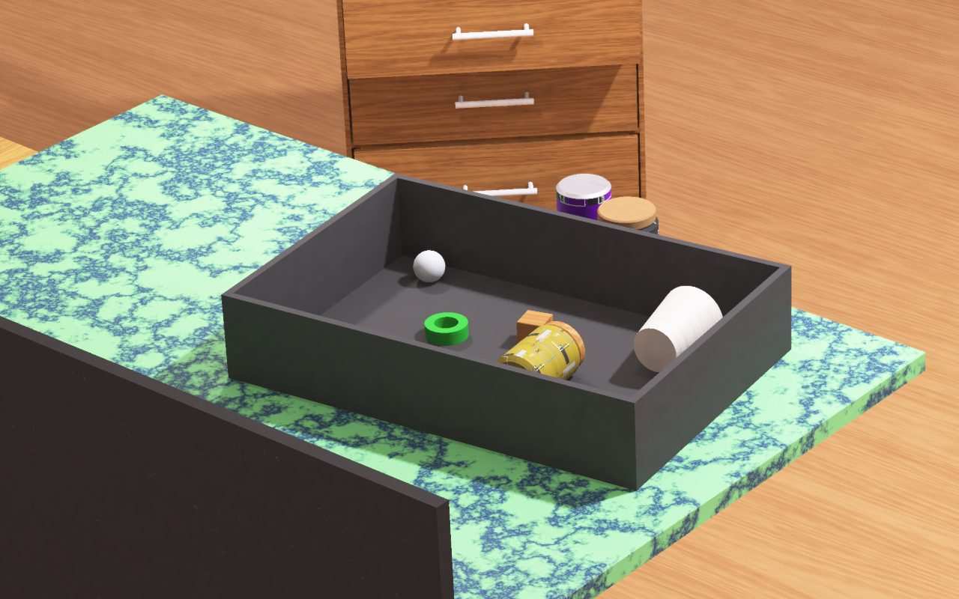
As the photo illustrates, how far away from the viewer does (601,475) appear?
399.7 cm

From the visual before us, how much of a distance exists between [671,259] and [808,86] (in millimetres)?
2409

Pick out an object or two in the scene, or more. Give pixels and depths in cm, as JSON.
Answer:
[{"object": "ball", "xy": [428, 266], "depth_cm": 445.0}]

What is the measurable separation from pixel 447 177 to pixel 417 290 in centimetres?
125.9

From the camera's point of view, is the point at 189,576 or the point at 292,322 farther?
the point at 292,322

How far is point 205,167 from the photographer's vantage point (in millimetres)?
4837

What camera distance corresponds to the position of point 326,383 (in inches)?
164.58

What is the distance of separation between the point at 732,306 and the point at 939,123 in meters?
2.285

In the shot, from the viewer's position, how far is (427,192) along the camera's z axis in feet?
14.699

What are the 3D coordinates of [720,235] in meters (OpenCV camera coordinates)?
(0.438, -0.117, 6.077)

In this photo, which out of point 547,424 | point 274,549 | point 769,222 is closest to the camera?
point 274,549

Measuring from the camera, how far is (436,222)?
4493mm

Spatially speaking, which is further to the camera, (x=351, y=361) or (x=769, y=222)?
(x=769, y=222)

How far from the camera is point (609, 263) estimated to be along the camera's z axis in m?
4.363

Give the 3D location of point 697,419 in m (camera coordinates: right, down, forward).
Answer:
(0.266, 0.147, 4.078)

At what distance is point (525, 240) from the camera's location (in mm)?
4423

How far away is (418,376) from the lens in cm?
409.1

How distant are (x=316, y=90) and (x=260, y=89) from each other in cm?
11.6
